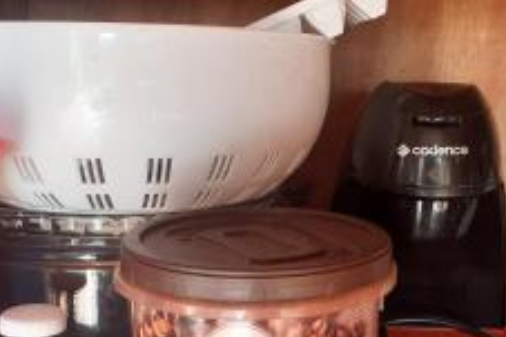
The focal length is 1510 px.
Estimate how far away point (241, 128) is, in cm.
86.7
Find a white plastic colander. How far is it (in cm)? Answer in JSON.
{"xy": [134, 99], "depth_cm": 83.4}
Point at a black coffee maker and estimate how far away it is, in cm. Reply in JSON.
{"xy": [438, 253], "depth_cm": 99.6}
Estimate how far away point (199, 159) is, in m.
0.86
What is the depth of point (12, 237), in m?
0.90
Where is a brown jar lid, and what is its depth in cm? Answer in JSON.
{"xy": [255, 255], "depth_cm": 78.8}
